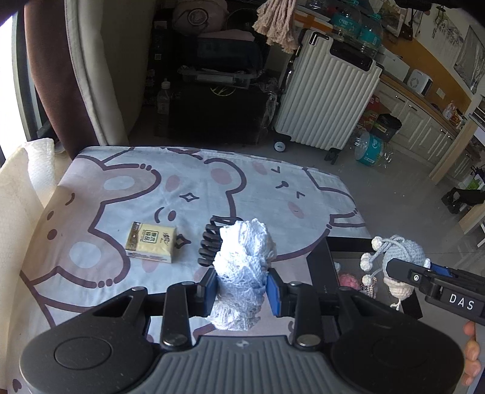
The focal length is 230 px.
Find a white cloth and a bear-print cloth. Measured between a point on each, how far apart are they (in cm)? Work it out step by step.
White cloth: pixel (241, 263), depth ≈ 13.7 cm
Bear-print cloth: pixel (76, 264), depth ≈ 28.8 cm
Difference in the image plane ≈ 27.0 cm
Depth difference = 28.8 − 13.7 = 15.1 cm
Total distance = √(difference in the image plane² + depth difference²) = √(27.0² + 15.1²) = 30.9 cm
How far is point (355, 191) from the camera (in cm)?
91.0
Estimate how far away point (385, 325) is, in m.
0.060
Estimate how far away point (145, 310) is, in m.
0.083
